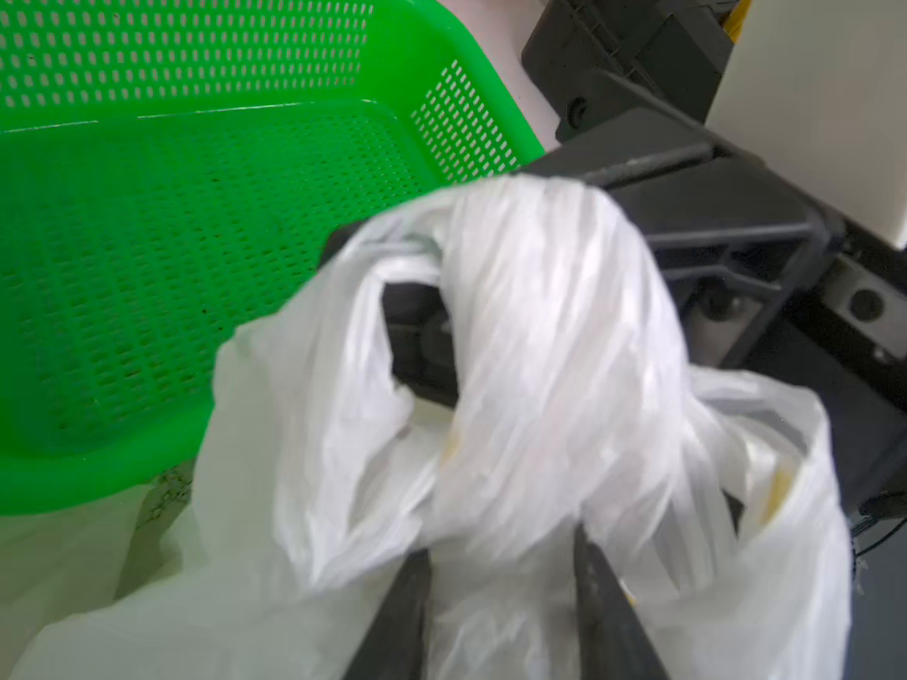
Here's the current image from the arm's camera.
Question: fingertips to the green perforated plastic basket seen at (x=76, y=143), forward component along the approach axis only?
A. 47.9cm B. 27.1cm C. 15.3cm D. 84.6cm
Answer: B. 27.1cm

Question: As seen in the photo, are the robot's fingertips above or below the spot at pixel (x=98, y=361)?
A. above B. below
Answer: B. below

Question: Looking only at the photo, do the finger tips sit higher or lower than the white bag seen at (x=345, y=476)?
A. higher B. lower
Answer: B. lower

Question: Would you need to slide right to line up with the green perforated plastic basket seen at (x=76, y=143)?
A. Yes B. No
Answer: B. No

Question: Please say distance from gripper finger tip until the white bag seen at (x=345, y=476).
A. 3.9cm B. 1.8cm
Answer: A. 3.9cm

